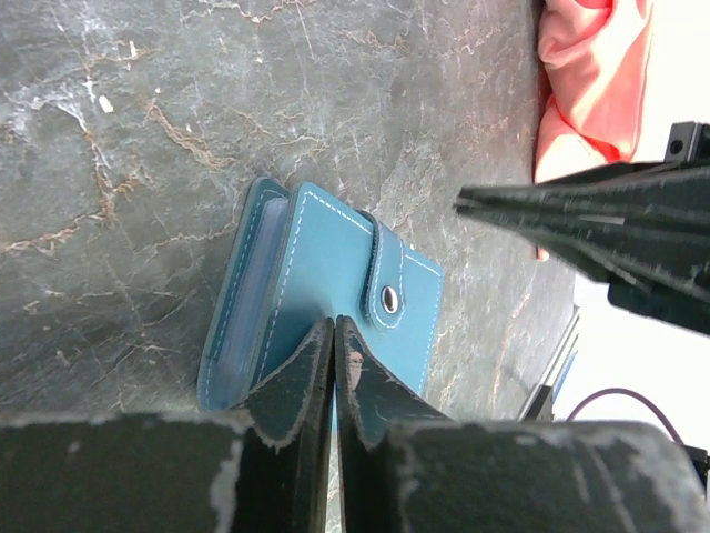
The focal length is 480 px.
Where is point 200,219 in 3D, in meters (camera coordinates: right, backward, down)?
(-0.044, -0.135, -0.013)

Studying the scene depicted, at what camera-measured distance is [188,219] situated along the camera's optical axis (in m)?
0.13

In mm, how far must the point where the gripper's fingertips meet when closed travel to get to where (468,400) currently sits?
225

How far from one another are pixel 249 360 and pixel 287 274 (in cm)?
2.6

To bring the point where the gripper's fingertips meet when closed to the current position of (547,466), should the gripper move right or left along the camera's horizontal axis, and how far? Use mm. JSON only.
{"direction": "right", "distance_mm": 20}

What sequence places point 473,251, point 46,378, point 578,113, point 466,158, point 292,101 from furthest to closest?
1. point 578,113
2. point 473,251
3. point 466,158
4. point 292,101
5. point 46,378

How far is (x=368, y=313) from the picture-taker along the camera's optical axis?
16.2 cm

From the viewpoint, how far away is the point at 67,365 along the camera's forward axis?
10.7 centimetres

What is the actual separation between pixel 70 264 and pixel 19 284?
0.037 feet

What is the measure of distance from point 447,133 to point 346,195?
0.10 meters

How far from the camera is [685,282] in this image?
148 mm

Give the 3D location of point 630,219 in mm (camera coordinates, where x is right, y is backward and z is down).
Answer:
(87, -155, -15)

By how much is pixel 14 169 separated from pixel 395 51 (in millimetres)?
167

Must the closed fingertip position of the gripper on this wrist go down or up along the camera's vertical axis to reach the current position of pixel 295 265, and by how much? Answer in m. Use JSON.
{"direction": "up", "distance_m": 0.019}

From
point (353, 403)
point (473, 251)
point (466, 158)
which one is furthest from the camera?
point (473, 251)

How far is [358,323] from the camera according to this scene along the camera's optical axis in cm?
16.1

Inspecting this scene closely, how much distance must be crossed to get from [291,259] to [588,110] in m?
0.36

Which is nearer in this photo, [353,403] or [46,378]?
[353,403]

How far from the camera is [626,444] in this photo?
1.31 inches

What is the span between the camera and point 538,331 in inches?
19.95

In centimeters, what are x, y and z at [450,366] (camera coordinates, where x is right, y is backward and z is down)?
(6.1, -30.8, 6.4)

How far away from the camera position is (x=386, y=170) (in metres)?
0.22

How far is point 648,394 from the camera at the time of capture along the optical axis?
0.70 metres

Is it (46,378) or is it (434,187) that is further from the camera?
(434,187)

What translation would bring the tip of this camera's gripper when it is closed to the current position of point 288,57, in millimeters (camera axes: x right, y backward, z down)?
(-14, -9, -88)

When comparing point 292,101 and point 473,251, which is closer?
point 292,101

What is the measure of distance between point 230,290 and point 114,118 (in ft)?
0.19
